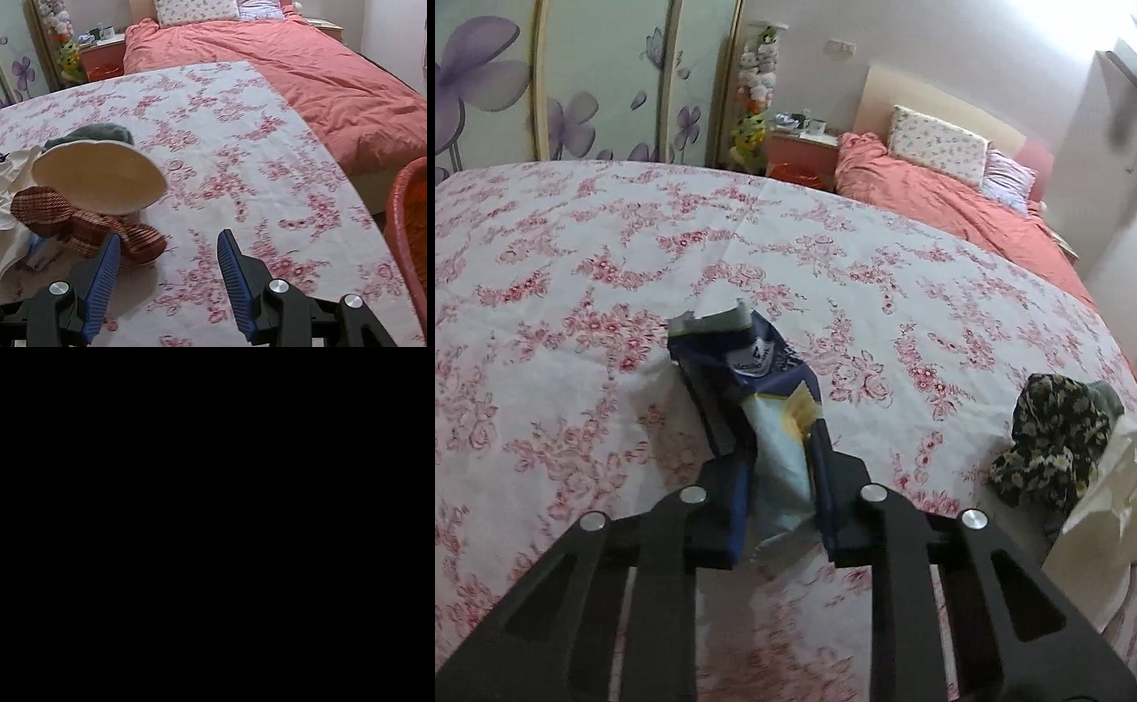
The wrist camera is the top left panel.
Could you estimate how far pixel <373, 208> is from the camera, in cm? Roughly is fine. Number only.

77

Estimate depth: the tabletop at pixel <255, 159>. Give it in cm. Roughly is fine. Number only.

25

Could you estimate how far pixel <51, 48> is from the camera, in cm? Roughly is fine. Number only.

176

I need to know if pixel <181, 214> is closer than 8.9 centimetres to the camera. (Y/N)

N.

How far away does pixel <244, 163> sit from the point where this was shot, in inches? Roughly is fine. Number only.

10

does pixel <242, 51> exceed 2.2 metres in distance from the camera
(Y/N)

N.

